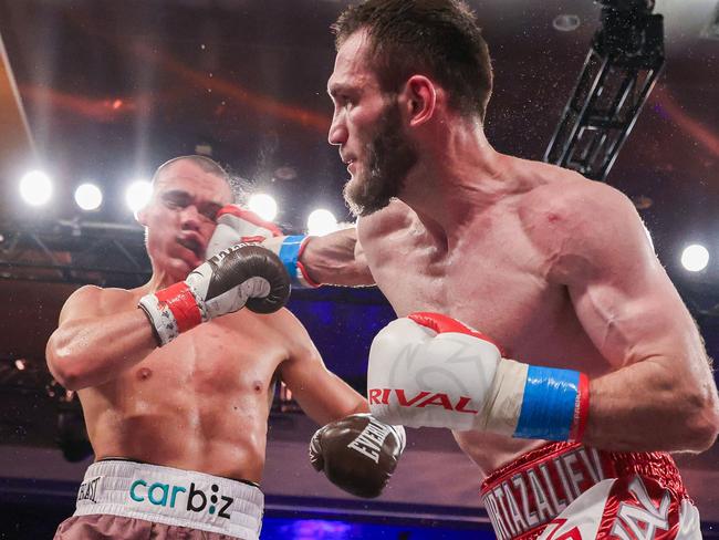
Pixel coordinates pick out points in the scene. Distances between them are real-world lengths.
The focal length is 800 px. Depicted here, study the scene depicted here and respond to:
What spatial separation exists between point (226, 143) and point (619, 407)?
5303 mm

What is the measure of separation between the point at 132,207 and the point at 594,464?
4.97m

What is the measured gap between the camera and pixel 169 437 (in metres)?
2.40

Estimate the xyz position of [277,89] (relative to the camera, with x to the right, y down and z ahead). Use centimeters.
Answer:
(-59, -129, 575)

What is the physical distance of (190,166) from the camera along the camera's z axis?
3.09 m

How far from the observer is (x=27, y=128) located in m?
6.05

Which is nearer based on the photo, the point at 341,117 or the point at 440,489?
the point at 341,117

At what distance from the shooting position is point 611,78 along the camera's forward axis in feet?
16.1

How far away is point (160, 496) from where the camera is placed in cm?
230

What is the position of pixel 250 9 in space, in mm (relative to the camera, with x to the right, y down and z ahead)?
(-683, -1633, 5039)

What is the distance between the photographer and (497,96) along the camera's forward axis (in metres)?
5.55

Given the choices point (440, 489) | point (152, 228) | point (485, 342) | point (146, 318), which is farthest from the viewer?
point (440, 489)

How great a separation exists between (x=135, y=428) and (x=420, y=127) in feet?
4.26

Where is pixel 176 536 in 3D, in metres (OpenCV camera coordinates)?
(-0.52, 0.75, 2.27)

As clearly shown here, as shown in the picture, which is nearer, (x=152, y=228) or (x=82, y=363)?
(x=82, y=363)

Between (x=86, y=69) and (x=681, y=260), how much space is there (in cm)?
463

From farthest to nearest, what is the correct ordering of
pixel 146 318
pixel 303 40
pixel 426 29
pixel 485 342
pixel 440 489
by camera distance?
pixel 440 489 → pixel 303 40 → pixel 146 318 → pixel 426 29 → pixel 485 342

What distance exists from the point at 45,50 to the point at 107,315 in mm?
3626

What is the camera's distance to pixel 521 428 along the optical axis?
131 cm

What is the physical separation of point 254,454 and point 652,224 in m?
5.12

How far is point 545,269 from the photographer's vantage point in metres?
1.52

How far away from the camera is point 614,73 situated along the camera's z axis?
470cm

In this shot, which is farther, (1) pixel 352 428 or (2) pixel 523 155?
(2) pixel 523 155
